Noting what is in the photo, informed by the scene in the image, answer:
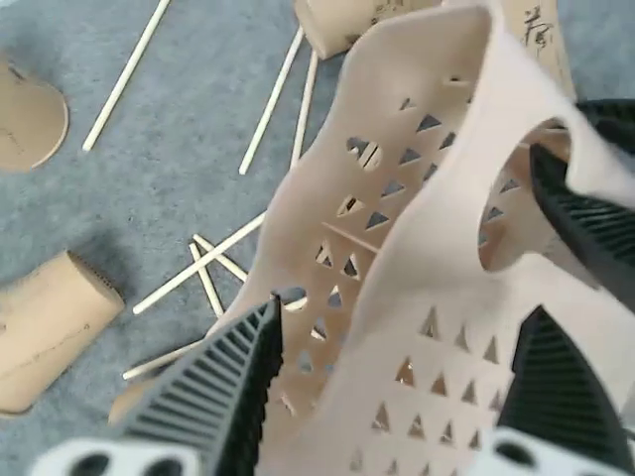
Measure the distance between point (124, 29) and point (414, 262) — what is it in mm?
350

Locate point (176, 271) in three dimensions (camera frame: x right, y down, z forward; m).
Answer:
(-0.101, 0.023, 0.322)

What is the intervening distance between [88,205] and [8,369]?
128 millimetres

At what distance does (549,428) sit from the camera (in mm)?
79

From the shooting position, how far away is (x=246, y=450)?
92 millimetres

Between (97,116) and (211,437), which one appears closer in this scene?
(211,437)

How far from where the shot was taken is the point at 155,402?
0.285ft

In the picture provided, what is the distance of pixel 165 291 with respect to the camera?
0.319 meters

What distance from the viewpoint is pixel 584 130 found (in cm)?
14.0

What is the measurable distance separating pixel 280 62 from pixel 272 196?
0.110 metres

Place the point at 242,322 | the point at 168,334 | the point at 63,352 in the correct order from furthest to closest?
the point at 168,334
the point at 63,352
the point at 242,322

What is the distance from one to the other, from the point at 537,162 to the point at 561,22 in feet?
0.850

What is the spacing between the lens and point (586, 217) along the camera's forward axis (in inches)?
5.68

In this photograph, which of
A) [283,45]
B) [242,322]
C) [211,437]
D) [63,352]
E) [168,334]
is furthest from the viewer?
[283,45]

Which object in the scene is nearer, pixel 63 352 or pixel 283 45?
pixel 63 352

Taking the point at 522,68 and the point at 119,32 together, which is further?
the point at 119,32

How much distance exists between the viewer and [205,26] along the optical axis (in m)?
0.364

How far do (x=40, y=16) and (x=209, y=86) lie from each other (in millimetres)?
164

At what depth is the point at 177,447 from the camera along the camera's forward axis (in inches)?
3.03

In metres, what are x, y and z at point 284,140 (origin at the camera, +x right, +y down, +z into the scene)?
(-0.025, -0.075, 0.340)

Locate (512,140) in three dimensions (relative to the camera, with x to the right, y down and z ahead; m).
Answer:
(0.056, -0.028, 0.128)

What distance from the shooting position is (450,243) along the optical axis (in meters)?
0.129

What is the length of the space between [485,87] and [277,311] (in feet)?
0.269
